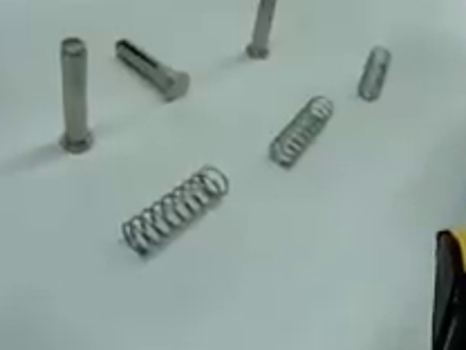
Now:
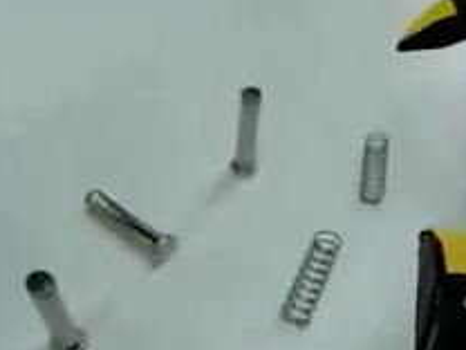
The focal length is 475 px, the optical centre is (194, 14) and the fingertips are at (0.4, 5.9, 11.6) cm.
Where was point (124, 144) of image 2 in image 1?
[156, 21]
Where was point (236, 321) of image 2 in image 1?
[229, 150]
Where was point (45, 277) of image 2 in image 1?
[78, 43]
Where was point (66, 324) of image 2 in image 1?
[80, 121]
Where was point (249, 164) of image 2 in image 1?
[263, 50]
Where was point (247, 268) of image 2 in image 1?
[246, 116]
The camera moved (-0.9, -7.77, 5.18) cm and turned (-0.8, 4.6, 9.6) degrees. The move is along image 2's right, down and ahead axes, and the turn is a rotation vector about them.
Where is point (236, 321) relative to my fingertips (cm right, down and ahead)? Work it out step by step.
Same point in image 1: (229, 150)
Lens distortion: too large to triangulate
Depth by eye ≈ 18.8 cm
Right of the camera ≈ 2.0 cm
Down from the camera ≈ 14.3 cm
From the fingertips = (right, down, depth) − fingertips = (2.0, 14.3, 18.8) − (0.4, 5.9, 11.6) = (1.6, 8.4, 7.2) cm
Would closing now pinch that exact spot? no
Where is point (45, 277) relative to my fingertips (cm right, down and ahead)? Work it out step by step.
Same point in image 1: (78, 43)
Lens distortion: too large to triangulate
Depth by eye ≈ 15.0 cm
Right of the camera ≈ -5.5 cm
Down from the camera ≈ 9.7 cm
From the fingertips = (right, down, depth) − fingertips = (-5.5, 9.7, 15.0) − (0.4, 5.9, 11.6) = (-5.9, 3.8, 3.4) cm
Would closing now pinch that exact spot? no
